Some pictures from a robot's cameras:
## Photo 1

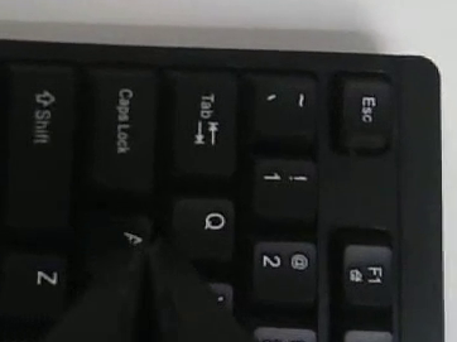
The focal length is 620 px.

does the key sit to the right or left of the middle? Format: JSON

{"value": "left"}

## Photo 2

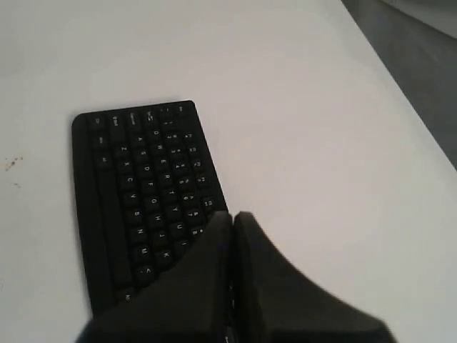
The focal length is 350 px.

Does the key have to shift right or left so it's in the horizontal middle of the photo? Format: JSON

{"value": "right"}

